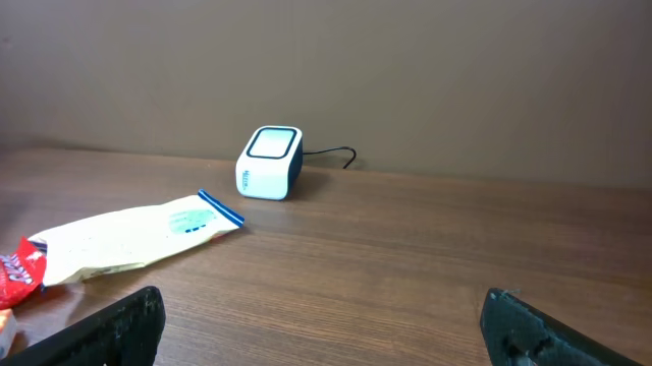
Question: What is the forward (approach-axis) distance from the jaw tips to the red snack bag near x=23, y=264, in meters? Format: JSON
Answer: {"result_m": 0.217}

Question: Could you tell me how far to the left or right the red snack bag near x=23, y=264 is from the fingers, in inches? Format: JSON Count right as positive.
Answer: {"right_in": -13.1}

